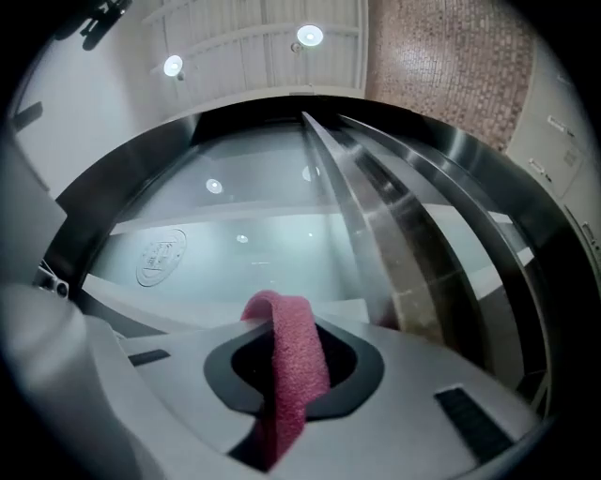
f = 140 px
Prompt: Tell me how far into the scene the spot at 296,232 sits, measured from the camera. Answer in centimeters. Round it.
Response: About 22 cm.

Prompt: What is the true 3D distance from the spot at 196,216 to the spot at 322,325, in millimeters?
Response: About 328 mm.

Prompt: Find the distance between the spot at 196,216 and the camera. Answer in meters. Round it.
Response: About 0.27 m.

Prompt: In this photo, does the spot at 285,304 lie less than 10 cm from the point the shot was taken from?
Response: Yes.

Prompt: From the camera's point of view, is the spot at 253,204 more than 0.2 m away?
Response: Yes.

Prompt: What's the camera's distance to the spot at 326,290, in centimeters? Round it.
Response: About 17 cm.

